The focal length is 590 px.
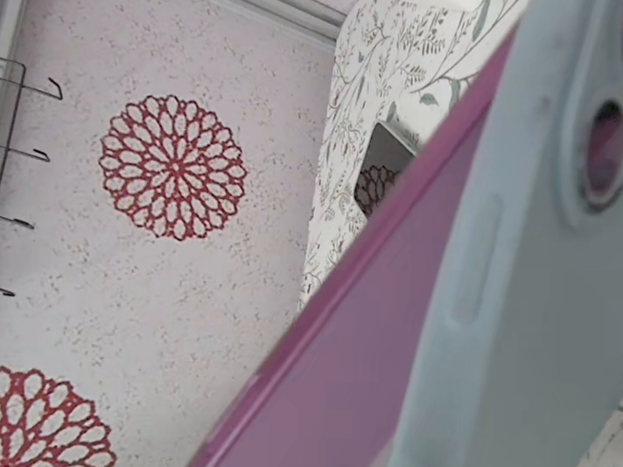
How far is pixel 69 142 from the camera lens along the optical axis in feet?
2.503

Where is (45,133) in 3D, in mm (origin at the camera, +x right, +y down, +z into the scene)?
(-296, -98, 756)

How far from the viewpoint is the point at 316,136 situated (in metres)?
0.867

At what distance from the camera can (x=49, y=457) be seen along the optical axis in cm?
68.1

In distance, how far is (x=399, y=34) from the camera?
23.27 inches

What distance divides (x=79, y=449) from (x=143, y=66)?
0.441 m

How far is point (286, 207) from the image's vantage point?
2.730ft

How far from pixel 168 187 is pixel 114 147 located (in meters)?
0.072

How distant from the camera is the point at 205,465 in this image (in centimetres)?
11.3

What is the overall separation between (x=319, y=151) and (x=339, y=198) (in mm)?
130

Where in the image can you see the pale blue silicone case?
(614,232)

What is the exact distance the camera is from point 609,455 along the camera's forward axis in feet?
0.701

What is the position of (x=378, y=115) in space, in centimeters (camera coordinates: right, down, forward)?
(7.1, -10.3, 59.7)

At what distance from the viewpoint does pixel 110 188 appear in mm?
767

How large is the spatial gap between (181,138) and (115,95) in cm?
8.5
